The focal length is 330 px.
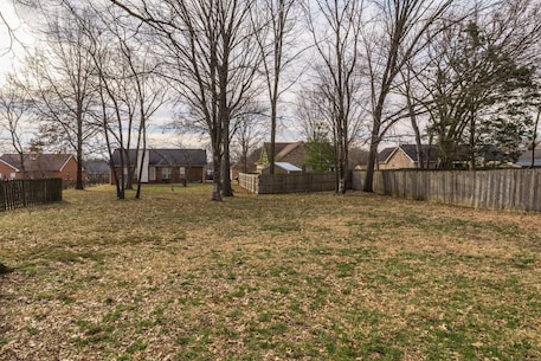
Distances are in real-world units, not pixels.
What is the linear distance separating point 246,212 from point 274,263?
266 inches

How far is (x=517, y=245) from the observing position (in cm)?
760

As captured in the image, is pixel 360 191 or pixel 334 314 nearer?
pixel 334 314

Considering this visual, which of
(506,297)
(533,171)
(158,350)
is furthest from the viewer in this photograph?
(533,171)

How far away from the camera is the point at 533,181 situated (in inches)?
491

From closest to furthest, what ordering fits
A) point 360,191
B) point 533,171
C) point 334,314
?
point 334,314 → point 533,171 → point 360,191

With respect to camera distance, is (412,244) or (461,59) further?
(461,59)

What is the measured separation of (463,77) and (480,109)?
3.83 meters

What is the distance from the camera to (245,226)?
31.0ft

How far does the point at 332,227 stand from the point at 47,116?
74.8 ft

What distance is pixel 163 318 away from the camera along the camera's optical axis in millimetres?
3601

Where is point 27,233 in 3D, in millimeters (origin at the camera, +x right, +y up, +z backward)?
(-6222, -1373, -7706)

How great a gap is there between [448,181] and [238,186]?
22.3m

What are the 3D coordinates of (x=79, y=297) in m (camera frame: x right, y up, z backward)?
(-2.50, -1.54, -4.04)

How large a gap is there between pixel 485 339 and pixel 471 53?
19.5 m

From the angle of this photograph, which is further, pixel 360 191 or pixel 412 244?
pixel 360 191

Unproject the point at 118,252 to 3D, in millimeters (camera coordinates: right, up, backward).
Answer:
(-3061, -1456, -6283)

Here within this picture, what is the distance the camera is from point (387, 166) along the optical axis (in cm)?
5089

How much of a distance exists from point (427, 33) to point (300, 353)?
20814 mm

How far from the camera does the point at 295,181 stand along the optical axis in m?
25.5

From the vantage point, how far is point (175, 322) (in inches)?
139

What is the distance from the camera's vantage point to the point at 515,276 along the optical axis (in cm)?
555

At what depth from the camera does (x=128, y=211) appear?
12.4 m
